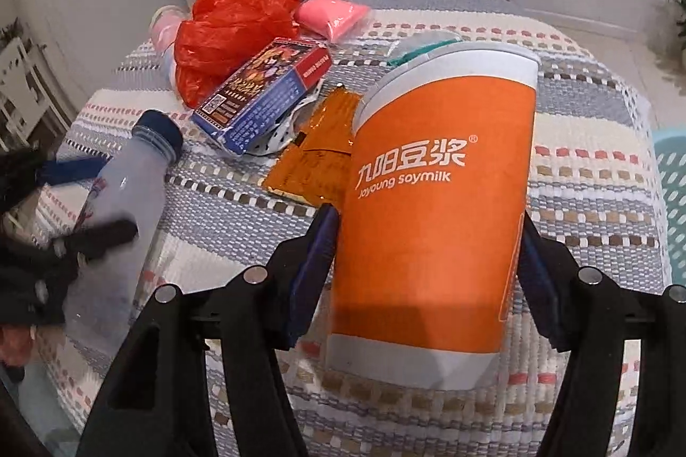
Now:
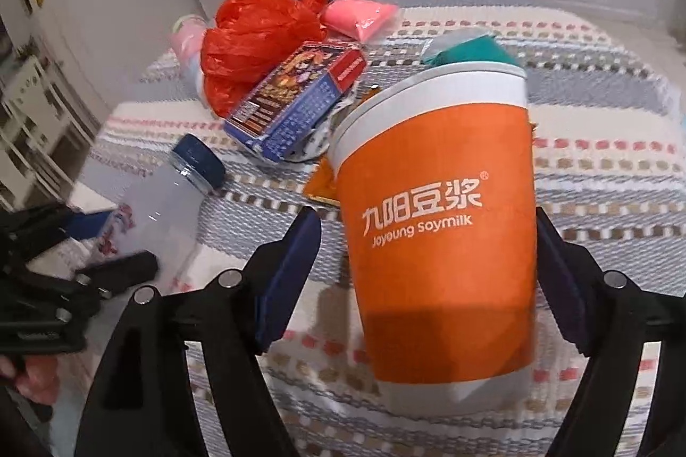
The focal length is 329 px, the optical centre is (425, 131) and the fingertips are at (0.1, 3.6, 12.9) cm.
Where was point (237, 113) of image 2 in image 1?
[206, 105]
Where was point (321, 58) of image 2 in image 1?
[289, 55]
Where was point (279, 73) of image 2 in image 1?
[248, 67]
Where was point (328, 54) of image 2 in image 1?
[296, 51]
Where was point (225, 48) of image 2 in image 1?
[198, 40]
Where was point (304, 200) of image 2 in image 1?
[264, 193]
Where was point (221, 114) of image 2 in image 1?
[191, 105]
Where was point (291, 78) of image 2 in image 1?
[259, 73]
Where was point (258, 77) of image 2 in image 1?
[229, 71]
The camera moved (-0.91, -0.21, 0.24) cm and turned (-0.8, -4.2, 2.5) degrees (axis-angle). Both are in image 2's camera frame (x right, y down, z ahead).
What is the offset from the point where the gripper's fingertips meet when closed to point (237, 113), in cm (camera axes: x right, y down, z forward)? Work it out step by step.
Same point in image 1: (206, 105)
Lens distortion: too large to triangulate
Estimated depth ≈ 18.3 cm
Right of the camera ≈ -11.8 cm
Down from the camera ≈ -1.1 cm
From the fingertips = (right, down, depth) - fingertips = (-11.8, -1.1, 18.3) - (0.1, 3.6, 12.9) = (-11.9, -4.7, 5.4) cm
If I closed now, would that point be between the fingertips? no
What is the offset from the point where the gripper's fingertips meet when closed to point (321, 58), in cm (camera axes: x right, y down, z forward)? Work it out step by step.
Same point in image 1: (289, 55)
Lens distortion: small
Corrected for the turn = (289, 55) rotated by (0.8, 4.2, -2.5) degrees = (313, 58)
Parallax in x = 313 - 321 = -8 px, too small to triangulate
Estimated depth ≈ 19.0 cm
Right of the camera ≈ -6.3 cm
Down from the camera ≈ -4.4 cm
From the fingertips = (right, down, depth) - fingertips = (-6.3, -4.4, 19.0) - (0.1, 3.6, 12.9) = (-6.4, -8.0, 6.1) cm
If I closed now, would that point be between the fingertips? no
